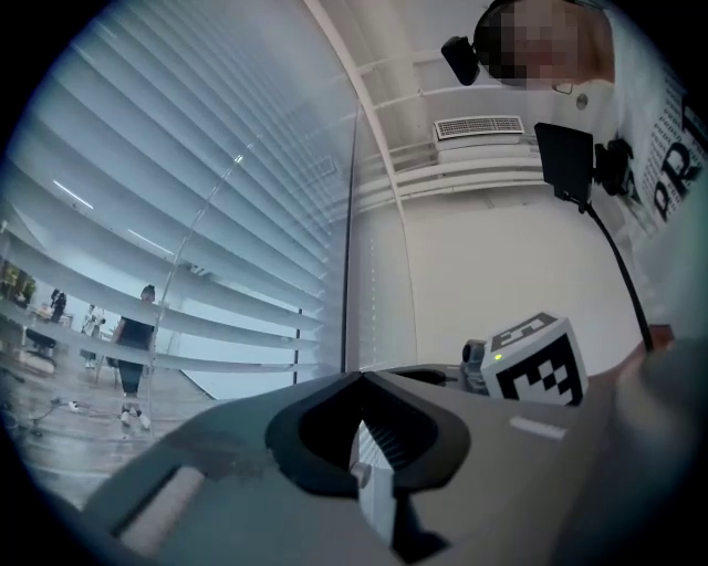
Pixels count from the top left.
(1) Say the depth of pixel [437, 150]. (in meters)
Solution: roughly 1.381 m
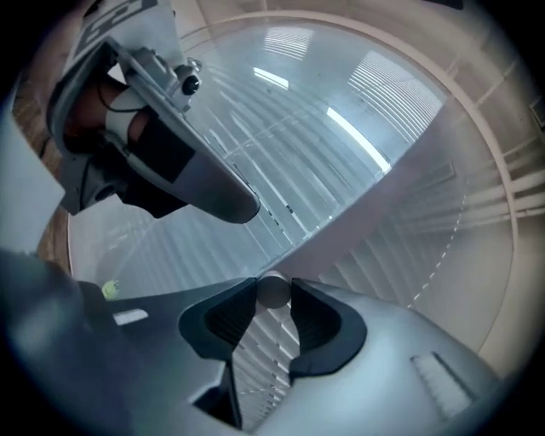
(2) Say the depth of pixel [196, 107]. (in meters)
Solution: roughly 0.206 m
